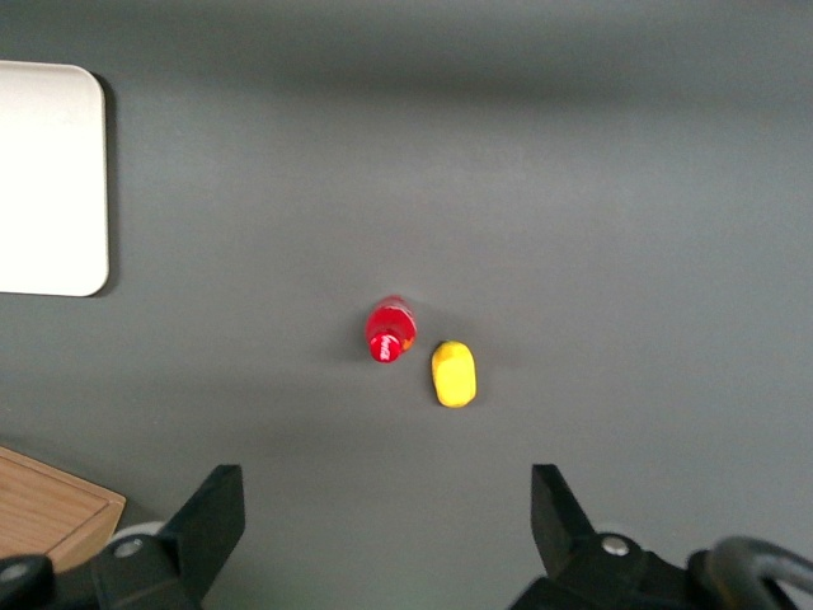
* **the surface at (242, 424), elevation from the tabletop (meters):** 0.000
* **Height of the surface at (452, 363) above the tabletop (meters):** 0.043
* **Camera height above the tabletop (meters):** 0.596
